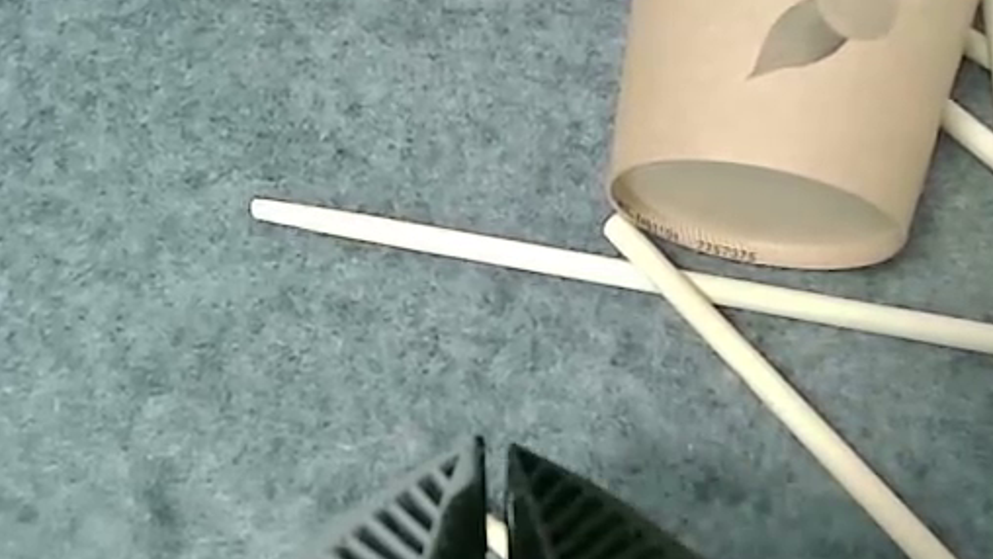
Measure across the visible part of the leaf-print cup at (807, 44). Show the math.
Physical size ≈ 5.2 cm
Edges: (632, 19), (956, 66)
Apparent size = √((956 − 632)² + (66 − 19)²) = 327 px
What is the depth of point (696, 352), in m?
0.168
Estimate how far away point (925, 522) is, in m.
0.155
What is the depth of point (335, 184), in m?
0.187
